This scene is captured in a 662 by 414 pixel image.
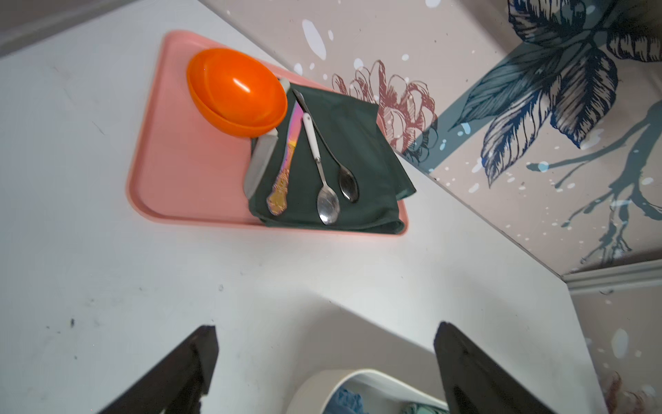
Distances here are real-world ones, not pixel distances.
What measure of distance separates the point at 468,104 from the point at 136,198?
1.703 ft

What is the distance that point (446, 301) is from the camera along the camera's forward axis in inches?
14.98

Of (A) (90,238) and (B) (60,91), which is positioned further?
(B) (60,91)

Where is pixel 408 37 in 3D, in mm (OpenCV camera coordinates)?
(134, -254, 381)

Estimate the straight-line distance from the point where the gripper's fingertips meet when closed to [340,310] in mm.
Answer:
201

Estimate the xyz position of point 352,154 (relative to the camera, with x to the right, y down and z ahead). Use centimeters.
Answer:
(4.3, -7.5, 38.9)

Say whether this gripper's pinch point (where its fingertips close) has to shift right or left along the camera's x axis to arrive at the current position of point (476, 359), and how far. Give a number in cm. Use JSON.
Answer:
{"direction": "right", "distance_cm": 4.7}

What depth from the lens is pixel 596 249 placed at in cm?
62.0

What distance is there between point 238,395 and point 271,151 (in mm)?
251

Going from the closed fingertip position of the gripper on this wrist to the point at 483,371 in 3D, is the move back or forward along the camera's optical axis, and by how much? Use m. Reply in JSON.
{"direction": "back", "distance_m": 0.027}

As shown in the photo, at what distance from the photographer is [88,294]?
0.183m

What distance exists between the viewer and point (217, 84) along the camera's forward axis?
0.914 feet

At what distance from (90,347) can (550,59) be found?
0.633 meters

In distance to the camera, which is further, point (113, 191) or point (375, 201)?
point (375, 201)

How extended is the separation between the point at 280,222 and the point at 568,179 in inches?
24.25

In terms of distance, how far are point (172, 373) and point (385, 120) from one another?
1.611ft

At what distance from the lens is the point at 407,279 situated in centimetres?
35.7

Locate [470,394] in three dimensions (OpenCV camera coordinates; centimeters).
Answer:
(4.7, 5.9, 7.6)

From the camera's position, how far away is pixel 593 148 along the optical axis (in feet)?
1.438

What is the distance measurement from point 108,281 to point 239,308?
0.356 feet

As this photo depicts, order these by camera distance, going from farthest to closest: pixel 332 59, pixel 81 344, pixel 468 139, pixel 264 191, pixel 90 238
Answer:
1. pixel 468 139
2. pixel 332 59
3. pixel 264 191
4. pixel 90 238
5. pixel 81 344

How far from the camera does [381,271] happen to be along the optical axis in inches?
13.34

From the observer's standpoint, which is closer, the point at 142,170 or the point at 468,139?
the point at 142,170

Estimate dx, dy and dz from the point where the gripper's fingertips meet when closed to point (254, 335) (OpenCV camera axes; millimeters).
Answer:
(-71, 72, 133)

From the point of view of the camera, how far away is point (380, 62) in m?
0.414

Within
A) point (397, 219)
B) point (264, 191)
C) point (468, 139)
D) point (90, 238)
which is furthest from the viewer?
point (468, 139)

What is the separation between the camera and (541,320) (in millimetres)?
503
